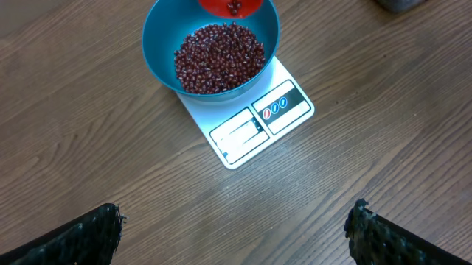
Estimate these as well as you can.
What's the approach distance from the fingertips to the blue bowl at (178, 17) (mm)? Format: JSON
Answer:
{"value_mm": 301}
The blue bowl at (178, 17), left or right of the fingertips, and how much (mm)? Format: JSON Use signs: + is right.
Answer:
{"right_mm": -83}
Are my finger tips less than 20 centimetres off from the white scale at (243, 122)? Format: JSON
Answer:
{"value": false}
